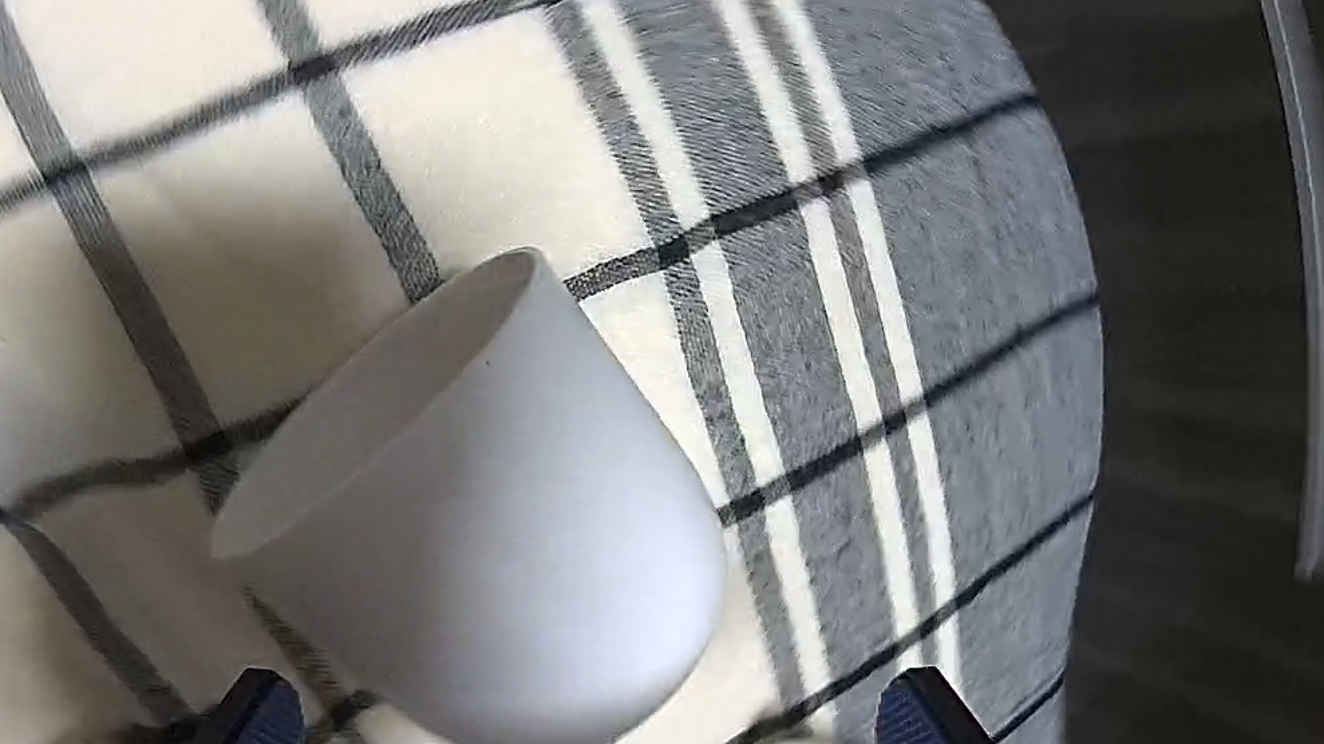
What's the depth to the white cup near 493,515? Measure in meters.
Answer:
0.100
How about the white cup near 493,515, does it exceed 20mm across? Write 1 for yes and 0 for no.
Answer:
1
